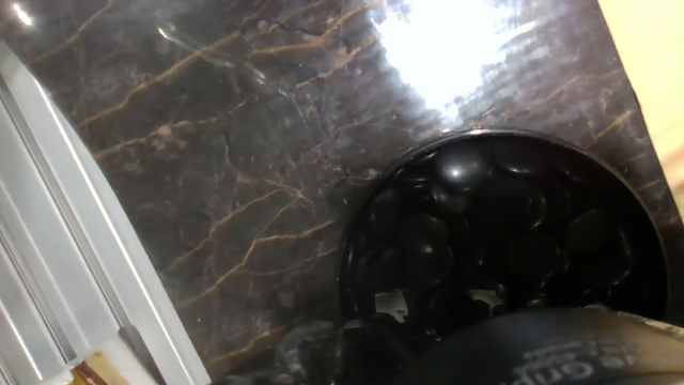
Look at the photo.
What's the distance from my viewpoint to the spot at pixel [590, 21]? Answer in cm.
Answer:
22 cm from the camera.
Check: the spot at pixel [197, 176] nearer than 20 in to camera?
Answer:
Yes
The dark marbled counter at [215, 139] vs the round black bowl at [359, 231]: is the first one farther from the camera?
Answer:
Yes
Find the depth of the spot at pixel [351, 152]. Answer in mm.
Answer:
About 246 mm from the camera.
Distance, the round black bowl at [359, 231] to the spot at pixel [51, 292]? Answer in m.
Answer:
Just about 0.20 m.
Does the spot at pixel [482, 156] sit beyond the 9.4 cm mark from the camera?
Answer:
Yes
